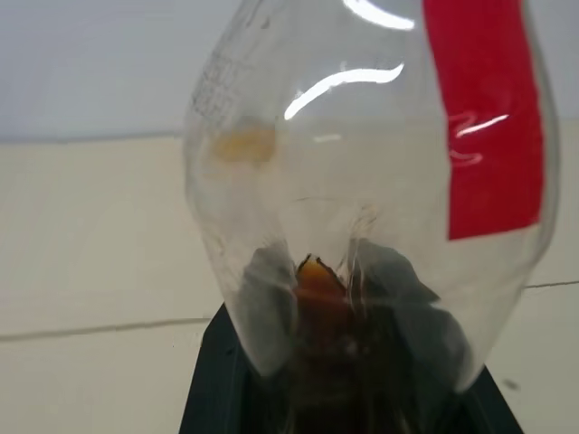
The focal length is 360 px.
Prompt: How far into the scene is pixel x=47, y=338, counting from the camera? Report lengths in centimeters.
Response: approx. 20.4 cm

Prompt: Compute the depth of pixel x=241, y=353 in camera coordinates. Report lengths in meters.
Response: approx. 0.065 m

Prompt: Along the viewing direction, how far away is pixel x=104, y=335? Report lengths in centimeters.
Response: approx. 20.6 cm

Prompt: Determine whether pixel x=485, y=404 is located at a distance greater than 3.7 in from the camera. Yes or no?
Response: no

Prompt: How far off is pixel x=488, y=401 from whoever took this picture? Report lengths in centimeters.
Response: approx. 6.3 cm

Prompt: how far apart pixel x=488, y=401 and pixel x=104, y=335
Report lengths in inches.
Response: approx. 8.1 in

